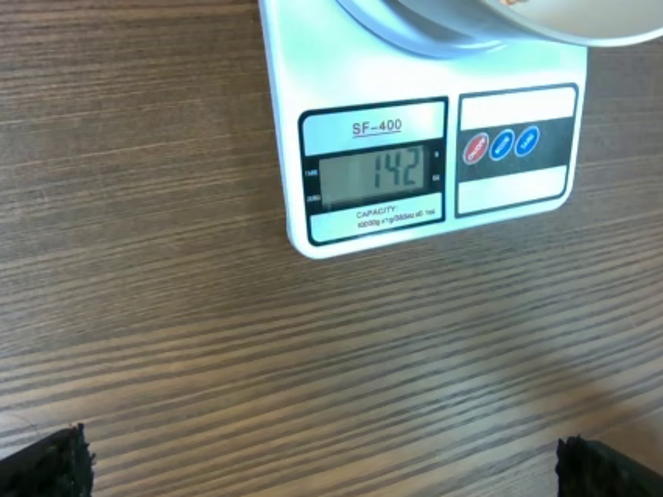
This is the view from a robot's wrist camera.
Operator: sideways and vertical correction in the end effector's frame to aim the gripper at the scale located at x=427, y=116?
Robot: Right by 3.9 centimetres, up by 4.1 centimetres.
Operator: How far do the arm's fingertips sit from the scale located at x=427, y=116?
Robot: 16.2 centimetres.
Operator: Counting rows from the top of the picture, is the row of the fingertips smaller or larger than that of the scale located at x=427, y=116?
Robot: Larger.
